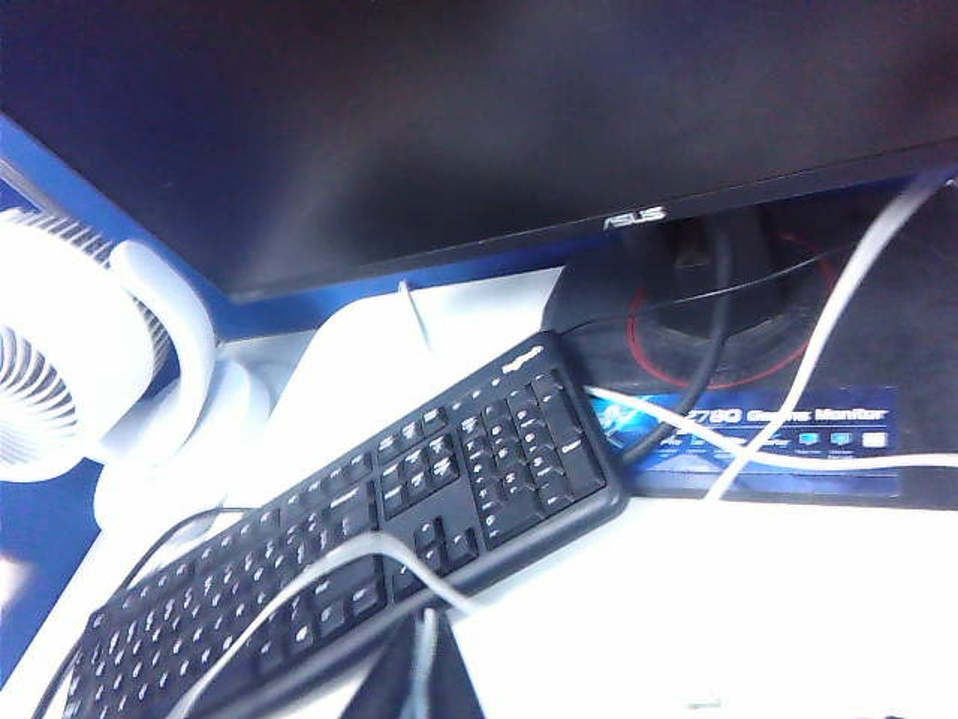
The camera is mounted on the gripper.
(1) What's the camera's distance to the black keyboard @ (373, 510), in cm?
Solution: 43.8 cm
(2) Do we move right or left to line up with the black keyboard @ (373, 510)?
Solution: left
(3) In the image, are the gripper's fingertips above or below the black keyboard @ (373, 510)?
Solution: below
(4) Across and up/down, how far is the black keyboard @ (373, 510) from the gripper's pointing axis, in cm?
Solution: left 7.0 cm, down 23.1 cm
